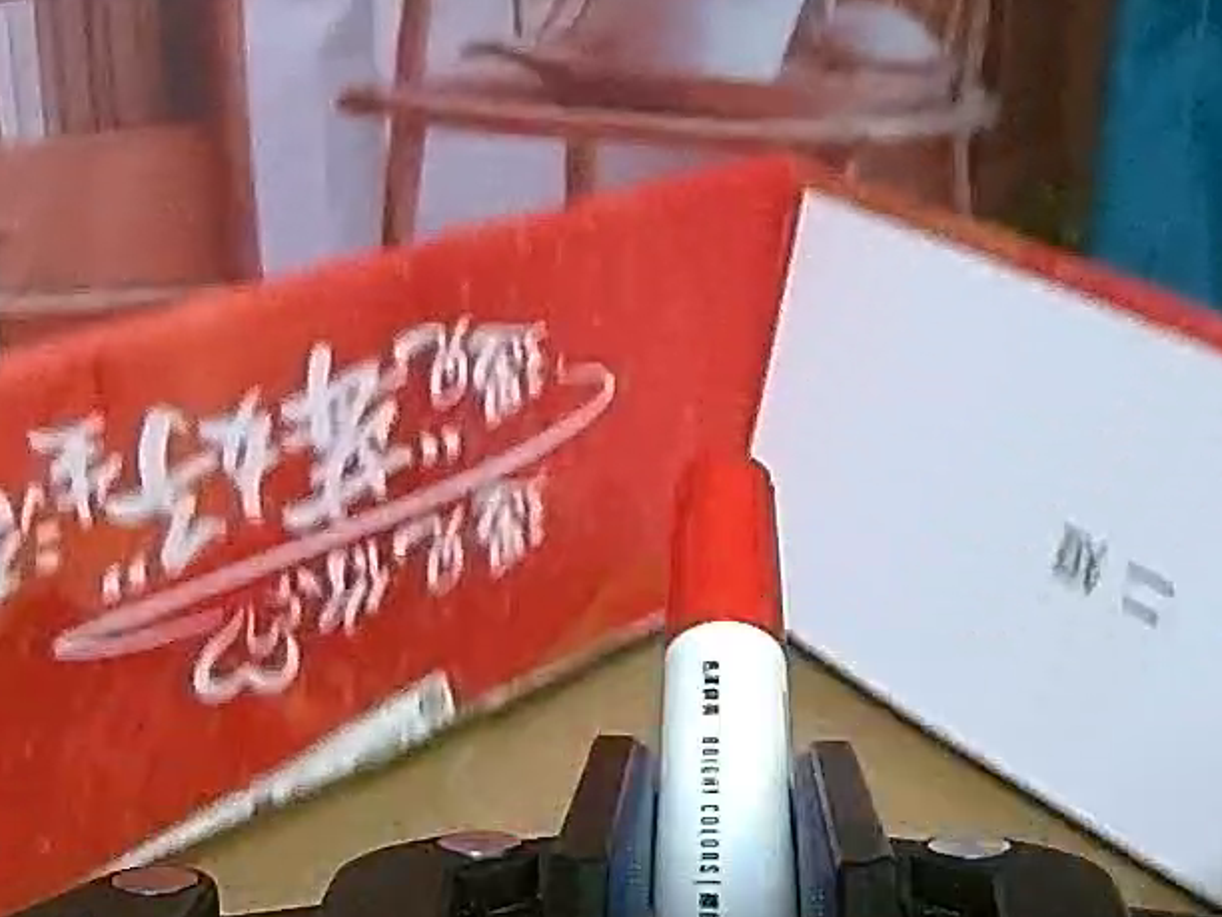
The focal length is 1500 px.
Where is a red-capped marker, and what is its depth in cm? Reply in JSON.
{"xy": [723, 748], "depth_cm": 12.6}
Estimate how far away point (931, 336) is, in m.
0.338
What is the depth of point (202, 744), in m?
0.297
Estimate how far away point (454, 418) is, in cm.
31.6
